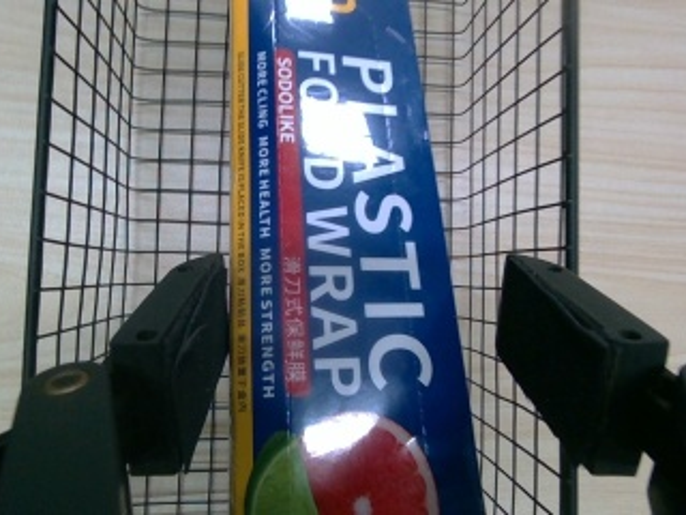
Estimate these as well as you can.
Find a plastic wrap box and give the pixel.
x=350, y=267
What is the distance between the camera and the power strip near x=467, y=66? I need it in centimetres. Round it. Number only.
not in frame
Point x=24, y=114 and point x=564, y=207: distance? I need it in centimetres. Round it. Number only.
21
